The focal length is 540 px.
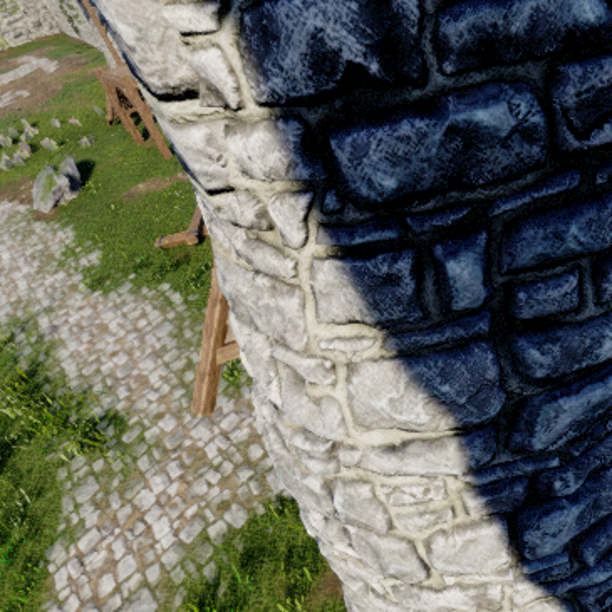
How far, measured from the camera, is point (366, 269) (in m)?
2.10

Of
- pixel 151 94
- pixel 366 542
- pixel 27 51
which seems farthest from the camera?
pixel 27 51

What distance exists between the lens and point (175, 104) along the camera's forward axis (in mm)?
1981

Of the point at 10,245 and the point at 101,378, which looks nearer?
the point at 101,378

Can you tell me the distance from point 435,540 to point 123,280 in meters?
14.1

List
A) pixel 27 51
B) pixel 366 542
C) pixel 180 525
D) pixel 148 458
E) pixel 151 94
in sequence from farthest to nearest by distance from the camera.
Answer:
pixel 27 51
pixel 148 458
pixel 180 525
pixel 366 542
pixel 151 94

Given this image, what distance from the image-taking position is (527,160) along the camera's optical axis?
1778 millimetres

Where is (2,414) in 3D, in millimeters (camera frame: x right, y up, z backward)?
(-6505, -2274, -13167)

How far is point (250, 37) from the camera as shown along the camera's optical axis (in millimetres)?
1638

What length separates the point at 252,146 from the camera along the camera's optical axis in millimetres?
1912

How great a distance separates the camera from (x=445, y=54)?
1569 millimetres

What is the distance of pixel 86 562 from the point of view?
31.4ft

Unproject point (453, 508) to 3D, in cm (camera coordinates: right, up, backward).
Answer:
(82, -109, -296)

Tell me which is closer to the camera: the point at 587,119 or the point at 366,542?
the point at 587,119

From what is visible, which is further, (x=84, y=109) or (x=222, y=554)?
(x=84, y=109)

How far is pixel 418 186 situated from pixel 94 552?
962 centimetres

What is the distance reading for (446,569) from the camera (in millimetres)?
3126

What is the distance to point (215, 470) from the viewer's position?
989cm

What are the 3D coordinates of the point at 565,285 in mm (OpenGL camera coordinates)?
(1078, 84, -2094)

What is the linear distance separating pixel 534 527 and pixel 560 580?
0.63 m

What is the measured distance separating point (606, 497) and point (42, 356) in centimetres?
1388

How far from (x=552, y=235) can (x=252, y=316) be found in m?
1.42

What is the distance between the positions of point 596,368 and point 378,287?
1213 millimetres
